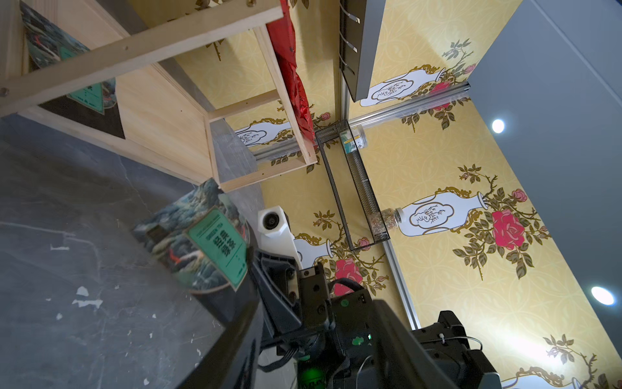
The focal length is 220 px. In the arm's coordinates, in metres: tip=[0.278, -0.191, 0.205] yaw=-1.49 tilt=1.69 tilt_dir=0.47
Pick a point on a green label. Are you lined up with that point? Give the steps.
Green label: pixel (212, 234)
Going straight down, the gripper lands: left of the image
Error right in the image ≈ -0.038 m (measured parallel to the ground, though from here the point appears right of the landing spot)
Error up in the image ≈ 0.055 m
Image right, in the arm's axes = (cos(yaw), sin(yaw)) = (cos(-1.49), sin(-1.49)) = (0.081, -0.997)
Image up, in the arm's axes = (-sin(yaw), cos(yaw)) = (0.997, 0.081)
Move = error right × image right + error up × image up = -0.038 × (0.081, -0.997) + 0.055 × (0.997, 0.081) = (0.052, 0.042) m
Target = tip + move = (0.278, -0.191) + (0.052, 0.042) = (0.330, -0.149) m
Distance to move = √(0.052² + 0.042²) = 0.067 m
Lined up (within 0.02 m)? 0.067 ≥ 0.02, so no
